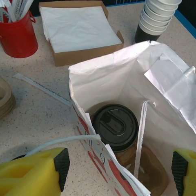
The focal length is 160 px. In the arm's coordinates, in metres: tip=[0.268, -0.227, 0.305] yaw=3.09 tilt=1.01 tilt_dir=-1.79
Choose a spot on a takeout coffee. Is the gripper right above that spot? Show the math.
Takeout coffee: at (115, 124)
Where the gripper would land: (85, 179)
Offset right in the picture: about 0.036 m
Offset up in the picture: about 0.083 m
Picture right, in the arm's axes = (cos(yaw), sin(yaw)) = (cos(3.09), sin(3.09)) = (-0.999, 0.052)
Picture up, in the arm's axes = (-sin(yaw), cos(yaw)) = (-0.052, -0.999)
Move = offset right * picture right + offset up * picture up = 0.036 * (-0.999, 0.052) + 0.083 * (-0.052, -0.999) = (-0.040, -0.081) m
Goal = tip + move = (0.268, -0.227) + (-0.040, -0.081) = (0.228, -0.308) m
Length of the move = sqrt((-0.040)^2 + (-0.081)^2) = 0.090 m
Lined up (within 0.02 m)? 0.090 >= 0.02, so no
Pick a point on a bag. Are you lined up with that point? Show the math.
Bag: at (109, 77)
Where the gripper would land: (85, 179)
Offset right in the picture: about 0.007 m
Offset up in the picture: about 0.122 m
Picture right, in the arm's axes = (cos(yaw), sin(yaw)) = (cos(3.09), sin(3.09)) = (-0.999, 0.052)
Picture up, in the arm's axes = (-sin(yaw), cos(yaw)) = (-0.052, -0.999)
Move = offset right * picture right + offset up * picture up = 0.007 * (-0.999, 0.052) + 0.122 * (-0.052, -0.999) = (-0.013, -0.122) m
Goal = tip + move = (0.268, -0.227) + (-0.013, -0.122) = (0.255, -0.349) m
Length of the move = sqrt((-0.013)^2 + (-0.122)^2) = 0.123 m
Lined up (within 0.02 m)? 0.123 >= 0.02, so no
